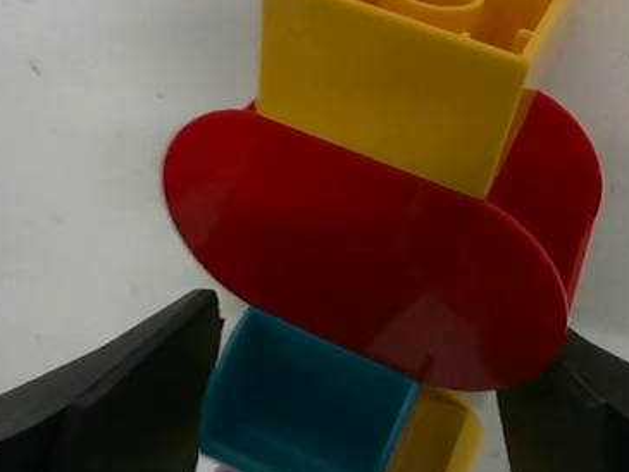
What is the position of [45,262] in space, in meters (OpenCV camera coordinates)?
(-0.081, 0.008, 0.215)

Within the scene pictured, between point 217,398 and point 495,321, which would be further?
point 217,398

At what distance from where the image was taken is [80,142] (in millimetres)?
189

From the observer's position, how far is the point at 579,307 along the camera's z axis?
14.7 centimetres

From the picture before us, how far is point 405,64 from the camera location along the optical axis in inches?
2.94

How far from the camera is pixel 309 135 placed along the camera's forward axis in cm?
8.6

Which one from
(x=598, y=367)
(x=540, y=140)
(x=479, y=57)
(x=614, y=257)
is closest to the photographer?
(x=479, y=57)

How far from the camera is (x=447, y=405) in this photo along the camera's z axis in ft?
0.49

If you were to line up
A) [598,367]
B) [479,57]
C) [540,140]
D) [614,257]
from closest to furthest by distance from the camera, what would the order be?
[479,57] < [598,367] < [540,140] < [614,257]

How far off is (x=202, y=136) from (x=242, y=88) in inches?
2.75

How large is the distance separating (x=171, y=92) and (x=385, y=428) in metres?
0.10

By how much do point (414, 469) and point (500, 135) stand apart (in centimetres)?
8.6

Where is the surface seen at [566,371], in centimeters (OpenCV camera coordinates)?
(3.5, 1.9, 9.2)

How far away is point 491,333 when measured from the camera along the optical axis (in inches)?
3.62

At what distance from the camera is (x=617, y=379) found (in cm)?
8.8

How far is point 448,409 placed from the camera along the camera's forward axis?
0.488ft

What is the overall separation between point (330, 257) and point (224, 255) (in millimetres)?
18

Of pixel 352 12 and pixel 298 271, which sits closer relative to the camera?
pixel 352 12

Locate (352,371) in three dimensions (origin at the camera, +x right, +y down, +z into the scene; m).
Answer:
(0.007, 0.023, 0.119)

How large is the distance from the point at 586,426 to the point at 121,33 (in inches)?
5.46

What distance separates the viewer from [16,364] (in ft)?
0.80

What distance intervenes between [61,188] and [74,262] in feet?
0.08

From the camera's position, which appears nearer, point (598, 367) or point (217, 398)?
point (598, 367)
